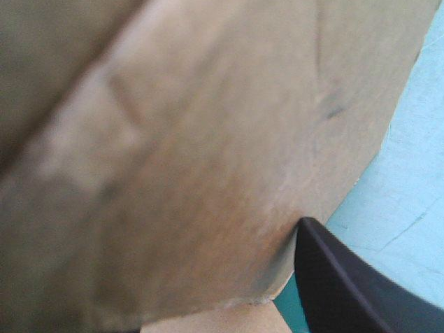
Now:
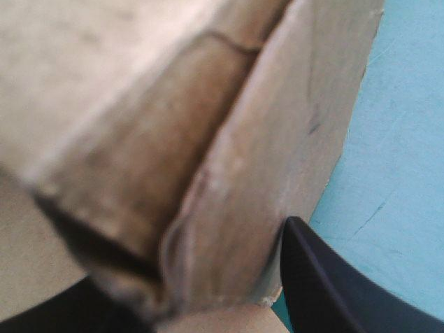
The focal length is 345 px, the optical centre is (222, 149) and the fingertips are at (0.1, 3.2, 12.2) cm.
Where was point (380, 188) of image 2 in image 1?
[422, 195]
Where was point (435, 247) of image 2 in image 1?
out of view
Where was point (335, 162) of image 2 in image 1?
[369, 160]
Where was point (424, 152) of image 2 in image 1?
out of view
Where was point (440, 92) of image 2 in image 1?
out of view
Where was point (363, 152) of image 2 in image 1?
[405, 152]
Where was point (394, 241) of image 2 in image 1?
[432, 258]
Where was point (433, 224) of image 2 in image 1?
out of view
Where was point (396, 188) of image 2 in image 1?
[442, 197]
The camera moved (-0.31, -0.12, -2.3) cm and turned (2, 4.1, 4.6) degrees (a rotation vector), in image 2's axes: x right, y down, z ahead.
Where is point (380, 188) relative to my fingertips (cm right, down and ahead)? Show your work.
Same point in image 1: (422, 195)
Lens distortion: small
Without the rotation = (422, 195) rotated by (-2, -4.1, -4.6) degrees = (394, 191)
Parallax in x = 394 - 380 = 14 px
Pixels from centre = 394 - 222 = 172 px
Depth = (focal length * move right - pixels from centre * move ahead) / parallax = (345 * (-0.31) - 172 * (-2.3)) / 14 = (-106.95 - (-395.6)) / 14 = 288.65 / 14 = 20.6 cm
Right of the camera = (x - centre x) * depth / focal length = (380 - 222) * 20.6 / 345 = 9.4 cm
Down from the camera = (y - centre y) * depth / focal length = (188 - 149) * 20.6 / 345 = 2.3 cm
From the fingertips = (right, down, depth) - fingertips = (9.4, 2.3, 20.6) - (0.1, 3.2, 12.2) = (9.3, -0.9, 8.4) cm
Between the fingers? no
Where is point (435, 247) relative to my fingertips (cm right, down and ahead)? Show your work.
Same point in image 1: out of view, so can't triangulate
Estimated depth ~ 19.4 cm
Right of the camera ~ 11.8 cm
Down from the camera ~ 5.4 cm
From the fingertips = (right, down, depth) - fingertips = (11.8, 5.4, 19.4) - (0.1, 3.2, 12.2) = (11.7, 2.2, 7.2) cm
Between the fingers? no
